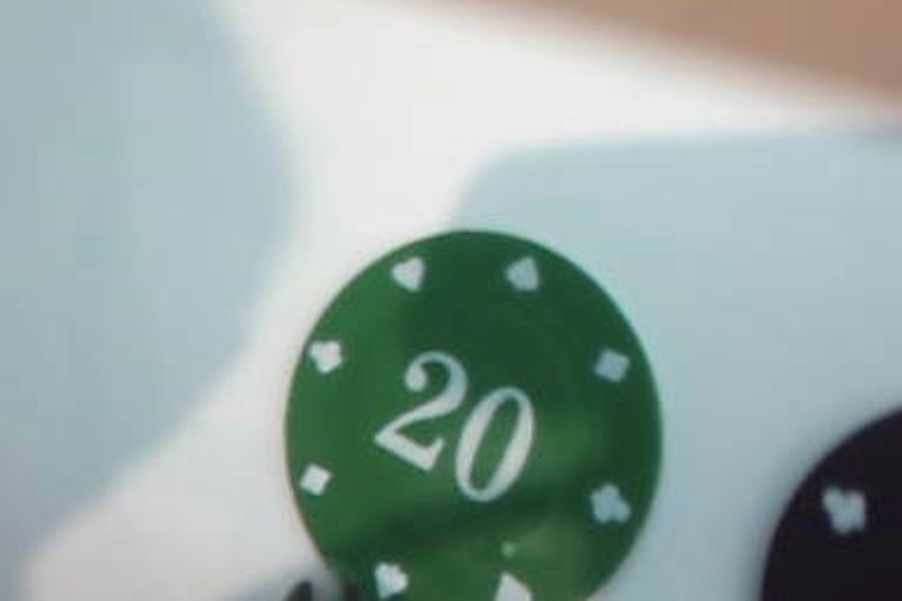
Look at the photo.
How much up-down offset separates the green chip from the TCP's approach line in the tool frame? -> 0.9cm up in the tool frame.
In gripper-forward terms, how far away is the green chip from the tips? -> 1.5cm in the pointing direction.
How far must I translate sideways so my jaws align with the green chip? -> My estimate is 1.3cm to the right.
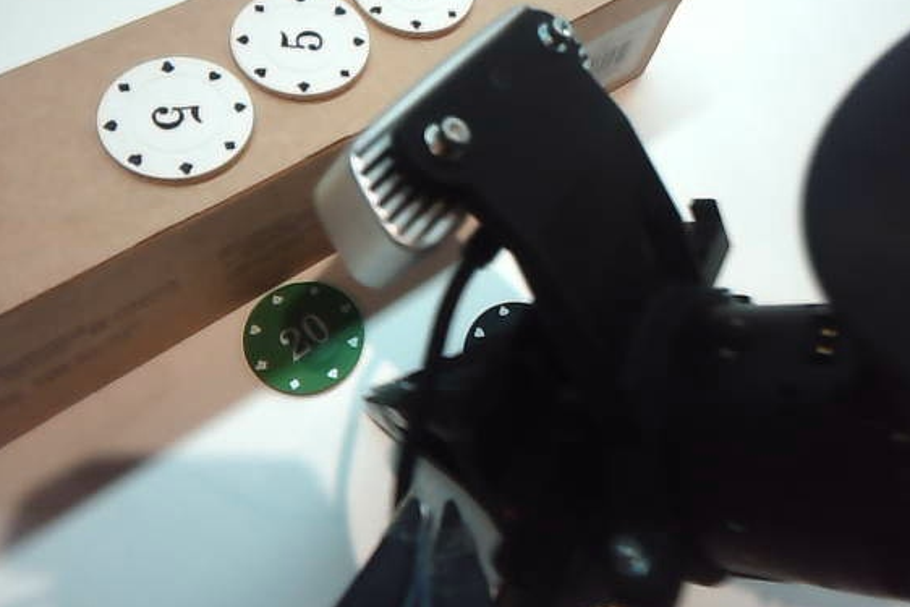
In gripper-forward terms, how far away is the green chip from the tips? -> 13.4cm in the pointing direction.
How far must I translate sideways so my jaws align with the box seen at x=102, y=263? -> My estimate is 8.7cm to the left.
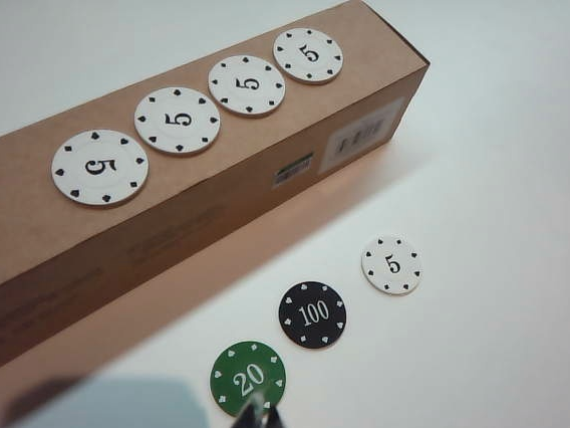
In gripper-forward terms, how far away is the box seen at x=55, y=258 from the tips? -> 8.8cm in the pointing direction.
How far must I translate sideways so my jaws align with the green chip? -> My estimate is 2.0cm to the left.
